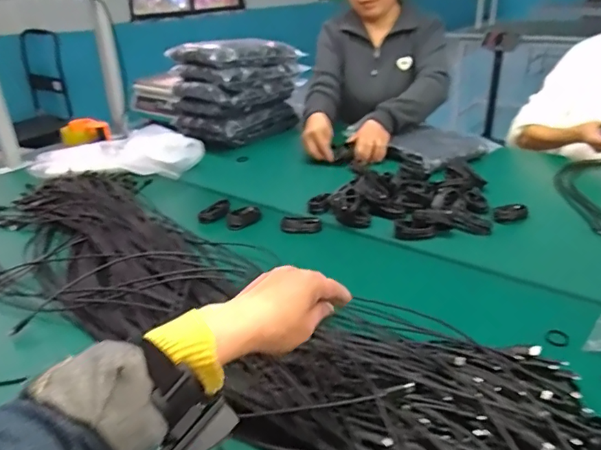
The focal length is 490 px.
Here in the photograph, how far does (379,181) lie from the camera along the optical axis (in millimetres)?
1007

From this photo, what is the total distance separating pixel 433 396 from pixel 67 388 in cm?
34.5

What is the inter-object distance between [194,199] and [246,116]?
0.35 meters

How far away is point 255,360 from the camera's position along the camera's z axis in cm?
52.2

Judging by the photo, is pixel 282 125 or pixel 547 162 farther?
pixel 282 125

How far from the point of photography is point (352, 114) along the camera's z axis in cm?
149.7

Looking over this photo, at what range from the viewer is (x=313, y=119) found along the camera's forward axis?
125.8 centimetres

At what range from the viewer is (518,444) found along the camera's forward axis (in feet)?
1.47

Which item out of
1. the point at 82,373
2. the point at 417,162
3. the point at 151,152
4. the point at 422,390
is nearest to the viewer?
the point at 82,373

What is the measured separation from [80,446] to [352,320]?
403 millimetres

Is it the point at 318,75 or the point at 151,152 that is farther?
the point at 318,75

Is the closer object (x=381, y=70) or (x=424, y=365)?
(x=424, y=365)

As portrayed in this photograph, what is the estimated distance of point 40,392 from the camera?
0.946 feet

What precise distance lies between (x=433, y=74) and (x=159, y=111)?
0.87 metres

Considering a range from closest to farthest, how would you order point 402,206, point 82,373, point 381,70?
1. point 82,373
2. point 402,206
3. point 381,70

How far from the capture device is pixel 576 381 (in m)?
0.53

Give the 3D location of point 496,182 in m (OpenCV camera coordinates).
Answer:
(0.446, -0.097, 1.109)

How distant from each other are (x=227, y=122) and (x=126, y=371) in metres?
1.08

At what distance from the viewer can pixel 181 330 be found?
36.1cm

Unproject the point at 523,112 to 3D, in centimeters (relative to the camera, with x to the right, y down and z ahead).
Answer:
(63.5, -32.0, 139.3)

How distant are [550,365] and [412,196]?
509 millimetres

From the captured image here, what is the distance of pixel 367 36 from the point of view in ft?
4.78

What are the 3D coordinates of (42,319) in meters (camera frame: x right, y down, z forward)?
(-0.350, 0.128, 0.663)
